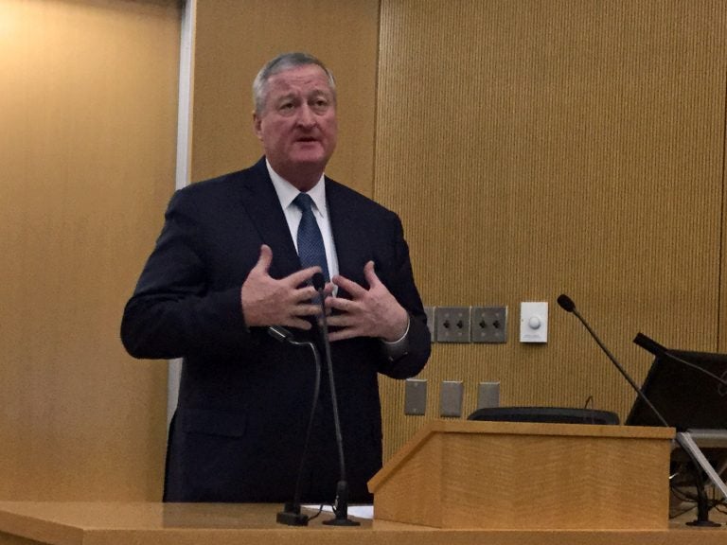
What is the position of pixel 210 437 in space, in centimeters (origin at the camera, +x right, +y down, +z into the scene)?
(-32, 35, 258)

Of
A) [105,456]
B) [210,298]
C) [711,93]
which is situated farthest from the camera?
[105,456]

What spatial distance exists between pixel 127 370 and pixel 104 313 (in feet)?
0.73

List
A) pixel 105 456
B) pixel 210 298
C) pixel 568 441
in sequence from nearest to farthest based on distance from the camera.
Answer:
pixel 568 441, pixel 210 298, pixel 105 456

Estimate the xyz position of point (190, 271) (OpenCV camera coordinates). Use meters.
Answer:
(-0.37, 0.00, 2.64)

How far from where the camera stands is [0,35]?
4285mm

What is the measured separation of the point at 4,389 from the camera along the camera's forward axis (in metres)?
4.20

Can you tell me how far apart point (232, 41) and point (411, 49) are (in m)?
0.68

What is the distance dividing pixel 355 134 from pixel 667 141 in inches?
51.9

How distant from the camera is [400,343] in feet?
8.68

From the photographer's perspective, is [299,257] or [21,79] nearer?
[299,257]

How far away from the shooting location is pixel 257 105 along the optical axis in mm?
2943

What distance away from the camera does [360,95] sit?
4.71 metres

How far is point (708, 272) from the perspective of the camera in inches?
144

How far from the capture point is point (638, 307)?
3.83 metres

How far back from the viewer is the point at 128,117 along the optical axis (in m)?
4.50

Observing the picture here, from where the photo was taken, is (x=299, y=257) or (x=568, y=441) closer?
(x=568, y=441)

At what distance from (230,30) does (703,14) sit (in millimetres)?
1685

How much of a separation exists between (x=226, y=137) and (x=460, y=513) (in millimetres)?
2764

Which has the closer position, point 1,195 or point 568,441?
point 568,441

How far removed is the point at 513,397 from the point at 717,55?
4.27ft

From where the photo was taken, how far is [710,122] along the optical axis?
145 inches

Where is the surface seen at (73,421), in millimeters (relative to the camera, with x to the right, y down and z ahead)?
(-1020, 524, 4312)
